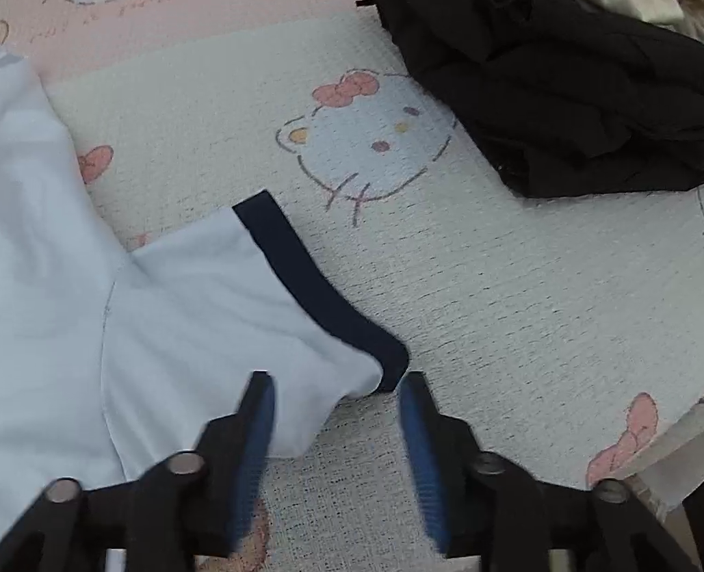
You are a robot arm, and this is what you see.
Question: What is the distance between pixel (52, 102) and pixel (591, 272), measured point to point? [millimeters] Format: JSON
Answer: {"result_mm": 406}

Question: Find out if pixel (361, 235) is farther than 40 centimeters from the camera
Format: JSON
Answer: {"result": false}

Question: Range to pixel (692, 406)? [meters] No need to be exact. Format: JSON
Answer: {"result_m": 0.17}

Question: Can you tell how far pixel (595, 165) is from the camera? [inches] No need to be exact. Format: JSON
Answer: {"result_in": 8}

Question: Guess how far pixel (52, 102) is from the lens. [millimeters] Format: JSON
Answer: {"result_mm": 257}

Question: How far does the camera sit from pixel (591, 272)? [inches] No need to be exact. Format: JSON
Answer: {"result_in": 8}

